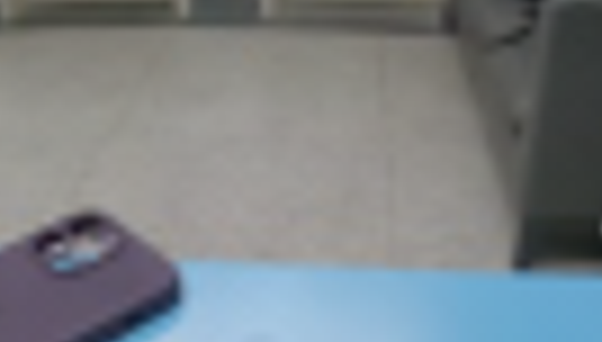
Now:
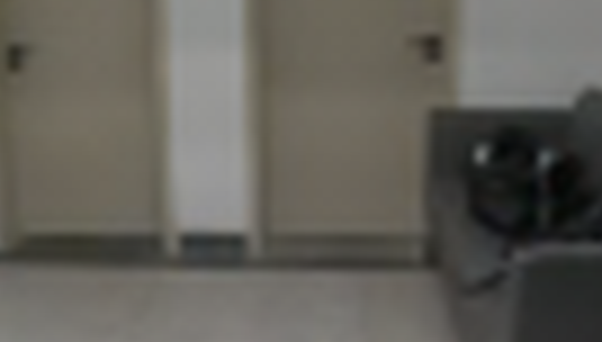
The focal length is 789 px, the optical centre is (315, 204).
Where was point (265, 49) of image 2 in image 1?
out of view
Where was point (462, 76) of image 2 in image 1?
out of view
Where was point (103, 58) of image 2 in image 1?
out of view
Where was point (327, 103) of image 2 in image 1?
out of view
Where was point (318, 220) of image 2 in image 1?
out of view
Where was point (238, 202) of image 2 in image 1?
out of view
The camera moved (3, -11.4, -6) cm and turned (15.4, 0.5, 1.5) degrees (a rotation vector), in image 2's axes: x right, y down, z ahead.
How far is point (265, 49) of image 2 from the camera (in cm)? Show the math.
In image 1: out of view, so can't triangulate
Depth: about 350.7 cm
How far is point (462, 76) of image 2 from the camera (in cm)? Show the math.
In image 1: out of view, so can't triangulate
Depth: about 343.2 cm
